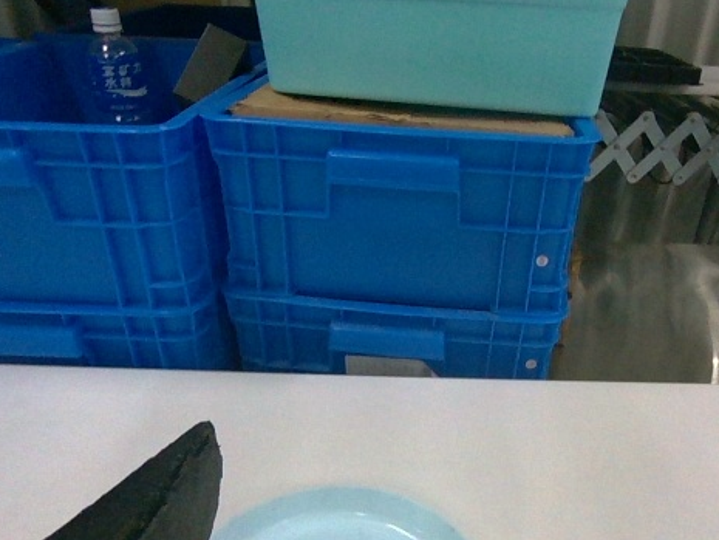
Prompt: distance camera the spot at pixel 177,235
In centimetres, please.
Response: Close to 51.6 cm.

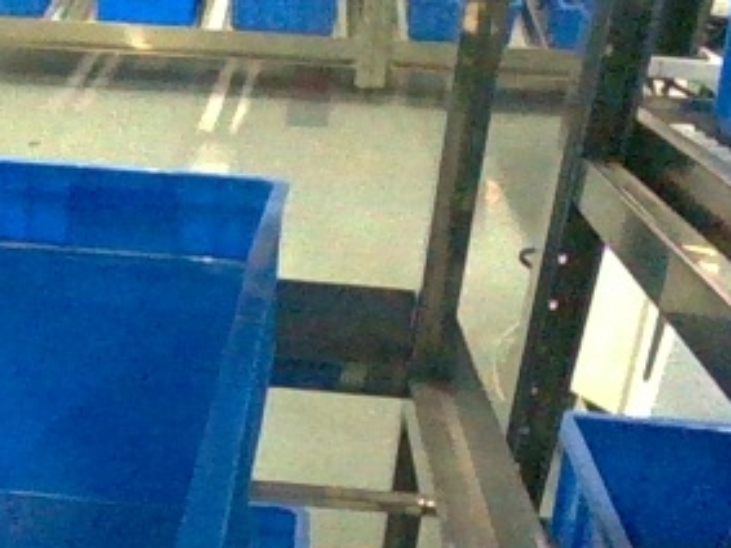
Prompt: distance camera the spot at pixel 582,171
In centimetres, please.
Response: Close to 95.0 cm.

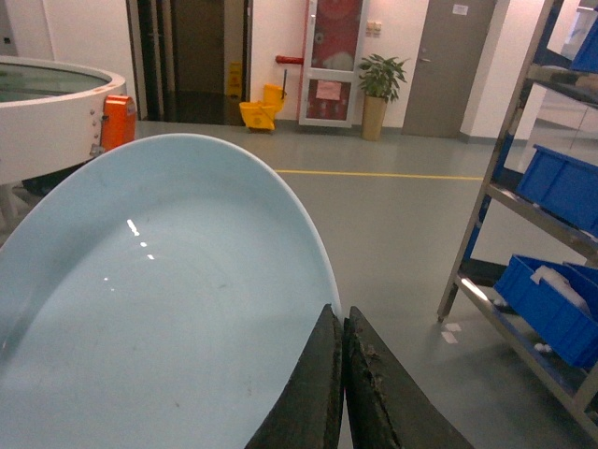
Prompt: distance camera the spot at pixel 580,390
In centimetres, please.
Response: Close to 105.2 cm.

